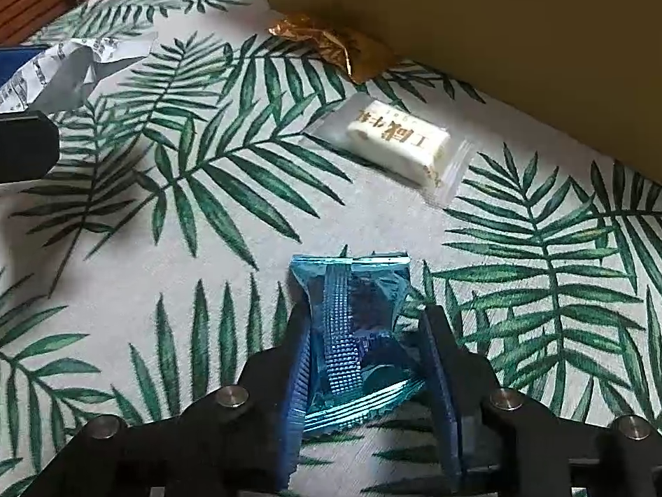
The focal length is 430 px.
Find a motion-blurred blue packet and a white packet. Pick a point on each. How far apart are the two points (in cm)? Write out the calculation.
Motion-blurred blue packet: at (363, 370), depth: about 10.7 cm
White packet: at (425, 155), depth: about 16.3 cm
Difference across the image: about 6.6 cm
Depth difference = 16.3 - 10.7 = 5.6 cm
Total distance = sqrt(difference across the image^2 + depth difference^2) = sqrt(6.6^2 + 5.6^2) = 8.7 cm
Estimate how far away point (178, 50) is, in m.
0.240
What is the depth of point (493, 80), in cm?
20.1
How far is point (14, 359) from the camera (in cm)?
11.5
